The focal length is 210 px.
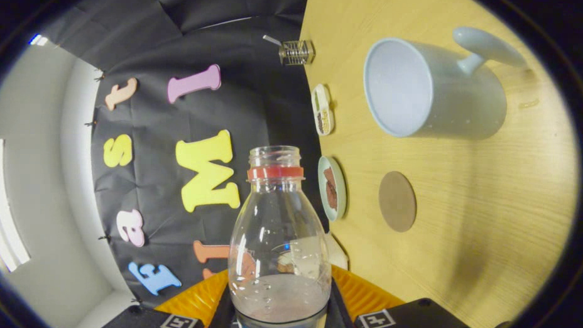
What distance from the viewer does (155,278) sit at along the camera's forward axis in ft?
2.770

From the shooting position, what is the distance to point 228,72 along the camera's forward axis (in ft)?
2.751

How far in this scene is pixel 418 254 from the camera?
0.745ft

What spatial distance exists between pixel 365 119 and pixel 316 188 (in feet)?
1.567

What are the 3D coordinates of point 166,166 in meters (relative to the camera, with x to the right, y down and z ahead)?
(-0.591, 0.000, 0.855)

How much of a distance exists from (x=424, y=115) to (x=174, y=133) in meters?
0.987

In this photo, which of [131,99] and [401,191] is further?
[131,99]

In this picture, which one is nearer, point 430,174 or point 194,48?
point 430,174

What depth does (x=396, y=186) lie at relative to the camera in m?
0.295

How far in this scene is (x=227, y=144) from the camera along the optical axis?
32.95 inches

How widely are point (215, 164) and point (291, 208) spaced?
810mm

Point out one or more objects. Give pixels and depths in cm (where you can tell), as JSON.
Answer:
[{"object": "pale cup", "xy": [428, 88]}, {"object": "wooden table", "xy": [472, 204]}, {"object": "round brown coaster", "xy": [397, 201], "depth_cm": 29.4}, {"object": "bottle", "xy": [279, 254], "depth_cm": 8.9}]

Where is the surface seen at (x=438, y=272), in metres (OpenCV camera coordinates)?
(0.189, 0.143, 0.170)

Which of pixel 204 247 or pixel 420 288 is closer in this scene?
pixel 420 288

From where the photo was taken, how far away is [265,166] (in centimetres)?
10.3

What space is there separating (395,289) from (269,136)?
73.3 cm

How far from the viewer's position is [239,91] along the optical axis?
32.95 inches

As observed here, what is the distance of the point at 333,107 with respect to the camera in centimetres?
57.2
